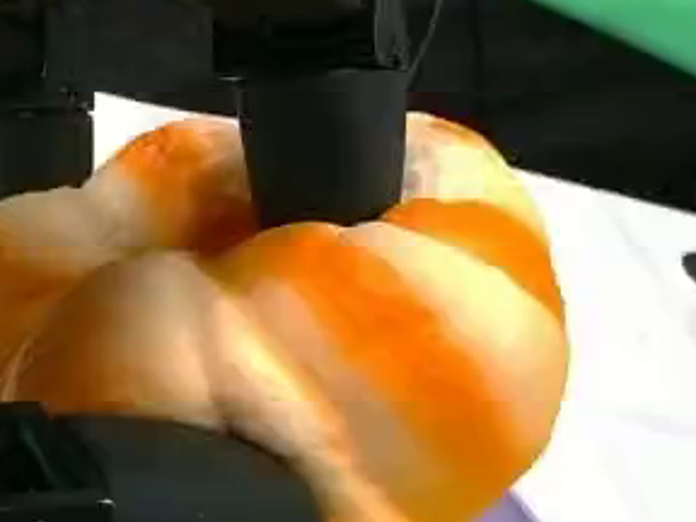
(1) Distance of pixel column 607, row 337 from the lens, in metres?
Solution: Maybe 0.445 metres.
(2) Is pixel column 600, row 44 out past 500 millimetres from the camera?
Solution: Yes
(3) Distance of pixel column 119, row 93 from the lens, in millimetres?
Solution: I'd estimate 680 millimetres.
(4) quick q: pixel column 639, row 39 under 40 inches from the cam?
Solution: Yes
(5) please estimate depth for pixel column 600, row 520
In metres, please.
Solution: Approximately 0.336 metres.
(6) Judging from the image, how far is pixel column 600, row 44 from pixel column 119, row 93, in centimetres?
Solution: I'd say 35.7 centimetres.
